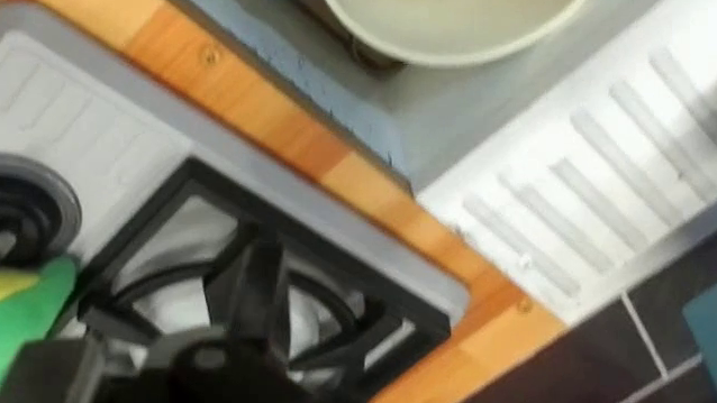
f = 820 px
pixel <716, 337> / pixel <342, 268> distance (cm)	16.0
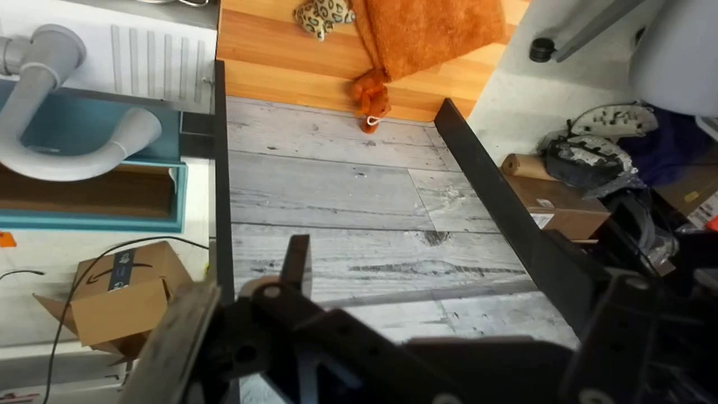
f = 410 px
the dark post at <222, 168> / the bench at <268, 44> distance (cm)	18.6
